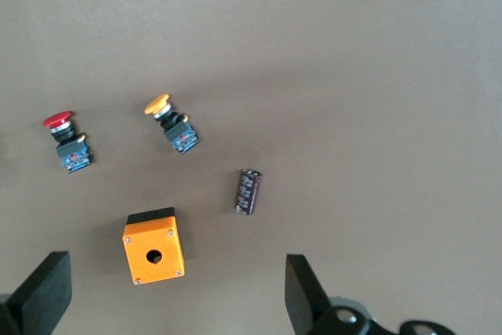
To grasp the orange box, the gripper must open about 8 centimetres.
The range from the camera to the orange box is 50 centimetres.
